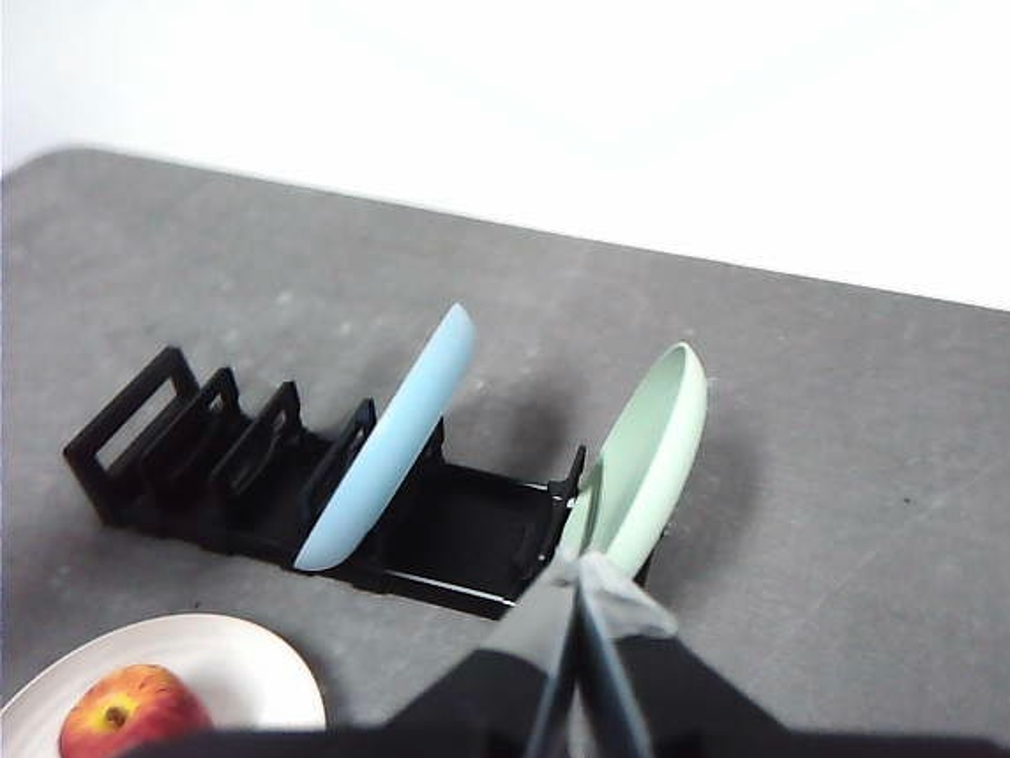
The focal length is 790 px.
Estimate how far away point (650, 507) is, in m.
0.408
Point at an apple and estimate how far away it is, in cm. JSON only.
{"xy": [138, 705], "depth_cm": 42.5}
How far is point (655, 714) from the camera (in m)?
0.081
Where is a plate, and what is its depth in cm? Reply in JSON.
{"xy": [401, 432], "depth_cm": 43.4}
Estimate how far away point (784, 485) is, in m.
0.632
